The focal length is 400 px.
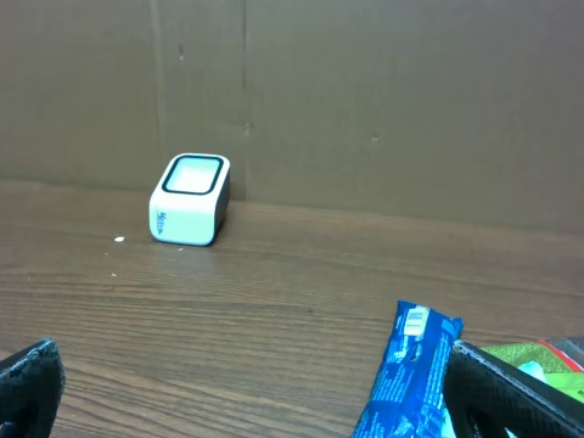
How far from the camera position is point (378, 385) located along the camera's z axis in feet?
0.970

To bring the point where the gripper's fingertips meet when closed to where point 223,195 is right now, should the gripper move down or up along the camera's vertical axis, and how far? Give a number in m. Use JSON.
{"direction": "up", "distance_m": 0.067}

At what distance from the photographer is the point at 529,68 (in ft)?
1.694

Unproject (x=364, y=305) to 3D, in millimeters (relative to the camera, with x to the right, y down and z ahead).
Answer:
(73, 90, 416)

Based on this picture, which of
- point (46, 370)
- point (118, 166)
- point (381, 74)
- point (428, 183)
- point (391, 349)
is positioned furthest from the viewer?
point (118, 166)

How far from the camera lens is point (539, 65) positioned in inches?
20.21

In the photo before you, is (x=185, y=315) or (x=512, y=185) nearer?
(x=185, y=315)

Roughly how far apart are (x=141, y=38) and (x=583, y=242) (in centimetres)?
68.3

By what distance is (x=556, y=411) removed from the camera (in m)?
0.066

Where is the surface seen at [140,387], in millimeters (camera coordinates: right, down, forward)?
(-120, 134, 301)

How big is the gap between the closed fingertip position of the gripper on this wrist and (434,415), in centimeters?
22.0

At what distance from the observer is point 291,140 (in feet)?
1.958

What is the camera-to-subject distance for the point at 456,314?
411mm

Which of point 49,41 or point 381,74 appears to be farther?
point 49,41

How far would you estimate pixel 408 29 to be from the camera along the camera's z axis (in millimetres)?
518

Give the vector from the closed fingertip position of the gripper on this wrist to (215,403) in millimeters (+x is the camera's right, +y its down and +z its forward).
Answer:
(-48, 106, 201)

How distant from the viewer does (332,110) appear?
57.0cm

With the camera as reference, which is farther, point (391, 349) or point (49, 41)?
point (49, 41)

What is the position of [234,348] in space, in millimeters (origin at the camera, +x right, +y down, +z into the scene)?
(-52, 116, 349)

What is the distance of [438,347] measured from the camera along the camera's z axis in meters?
0.326

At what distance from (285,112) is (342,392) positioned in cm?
39.9

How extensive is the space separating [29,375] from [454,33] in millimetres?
571

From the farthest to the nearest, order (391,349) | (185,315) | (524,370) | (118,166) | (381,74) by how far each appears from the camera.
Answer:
(118,166), (381,74), (185,315), (391,349), (524,370)

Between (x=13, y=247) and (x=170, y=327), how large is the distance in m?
0.280

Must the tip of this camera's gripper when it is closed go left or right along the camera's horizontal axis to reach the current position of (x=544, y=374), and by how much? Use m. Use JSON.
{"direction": "right", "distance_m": 0.185}

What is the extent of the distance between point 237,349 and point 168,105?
1.370ft

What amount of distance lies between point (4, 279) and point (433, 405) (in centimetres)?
44.7
